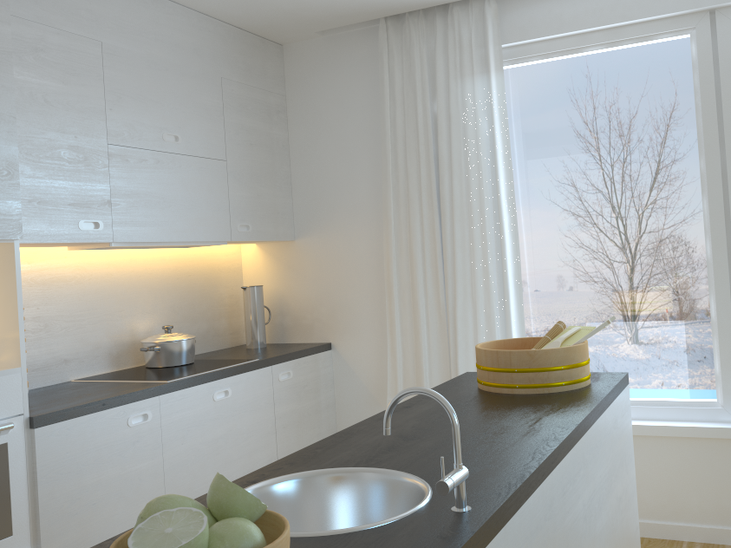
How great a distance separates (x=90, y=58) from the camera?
3195 mm

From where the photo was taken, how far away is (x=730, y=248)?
3.53m

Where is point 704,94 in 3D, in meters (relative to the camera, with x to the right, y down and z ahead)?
(1.58, -0.84, 3.50)

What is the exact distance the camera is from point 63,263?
3518mm

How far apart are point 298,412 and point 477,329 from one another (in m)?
1.04

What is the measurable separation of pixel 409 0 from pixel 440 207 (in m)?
1.06

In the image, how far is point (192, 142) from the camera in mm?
3737

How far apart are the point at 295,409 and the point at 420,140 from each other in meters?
1.56

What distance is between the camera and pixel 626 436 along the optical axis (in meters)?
2.57

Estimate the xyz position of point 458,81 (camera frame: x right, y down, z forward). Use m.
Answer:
(0.48, -0.99, 3.92)

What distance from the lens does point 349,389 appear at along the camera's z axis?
4.38 meters

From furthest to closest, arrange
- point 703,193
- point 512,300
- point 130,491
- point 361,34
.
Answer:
point 361,34 → point 512,300 → point 703,193 → point 130,491

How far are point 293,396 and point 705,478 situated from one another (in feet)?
6.69

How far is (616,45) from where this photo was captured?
369cm

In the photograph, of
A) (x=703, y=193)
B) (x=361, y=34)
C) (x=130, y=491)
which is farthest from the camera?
(x=361, y=34)

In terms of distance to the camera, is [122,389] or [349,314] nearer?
[122,389]

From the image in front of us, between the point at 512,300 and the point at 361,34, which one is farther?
the point at 361,34

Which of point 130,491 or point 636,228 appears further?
point 636,228

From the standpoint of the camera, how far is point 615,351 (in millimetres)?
3780

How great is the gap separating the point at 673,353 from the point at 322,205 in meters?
2.04

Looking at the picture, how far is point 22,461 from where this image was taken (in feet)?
8.63

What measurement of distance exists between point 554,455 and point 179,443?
199cm

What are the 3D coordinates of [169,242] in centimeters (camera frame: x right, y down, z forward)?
(-91, -15, 360)
